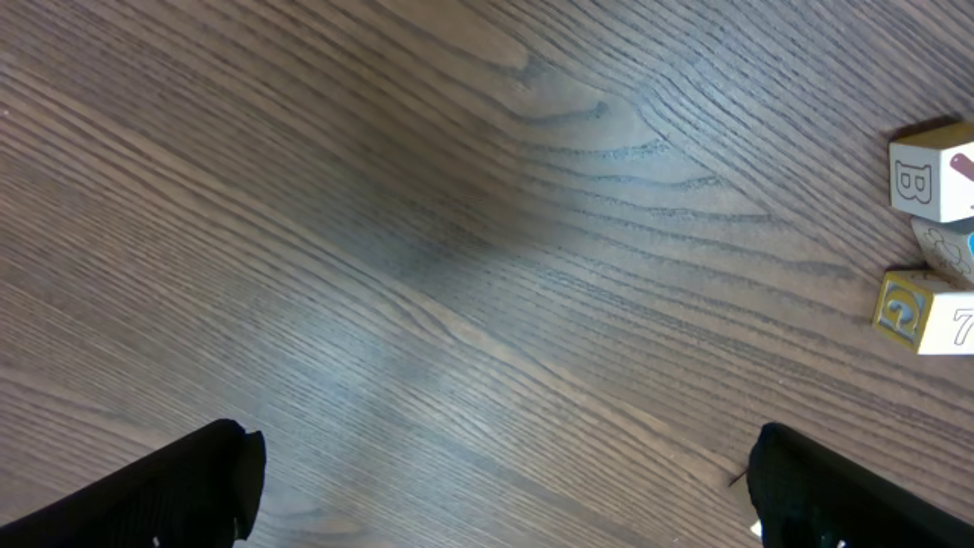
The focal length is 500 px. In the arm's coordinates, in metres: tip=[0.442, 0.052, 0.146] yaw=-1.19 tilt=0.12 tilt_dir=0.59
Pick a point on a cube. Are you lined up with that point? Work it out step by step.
Cube: at (932, 157)
Spot straight below the gripper: (495, 239)
Offset right in the image: about 0.171 m
Offset up in the image: about 0.046 m
Image right, in the arm's axes = (cos(yaw), sin(yaw)) = (cos(-1.19), sin(-1.19)) = (0.372, -0.928)
Image up, in the arm's axes = (-sin(yaw), cos(yaw)) = (0.928, 0.372)
Move = offset right * image right + offset up * image up = 0.171 * (0.372, -0.928) + 0.046 * (0.928, 0.372) = (0.106, -0.142) m
Goal = tip + move = (0.442, 0.052) + (0.106, -0.142) = (0.548, -0.090) m
Distance to move = sqrt(0.106^2 + (-0.142)^2) = 0.177 m
Lined up (within 0.02 m)? 0.177 >= 0.02, so no
